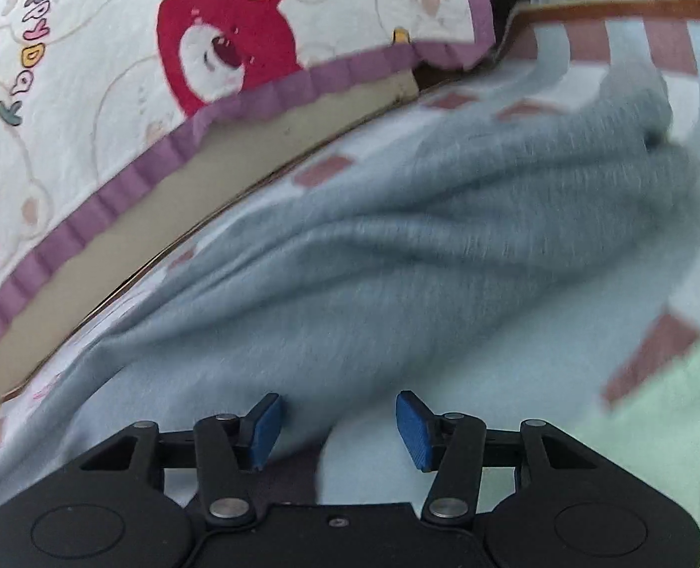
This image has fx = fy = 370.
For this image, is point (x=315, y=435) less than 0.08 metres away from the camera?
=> No.
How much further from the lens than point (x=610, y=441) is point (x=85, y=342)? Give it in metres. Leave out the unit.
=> 0.264
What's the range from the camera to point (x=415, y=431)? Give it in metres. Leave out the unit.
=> 0.102
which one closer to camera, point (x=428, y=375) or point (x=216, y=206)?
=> point (x=428, y=375)
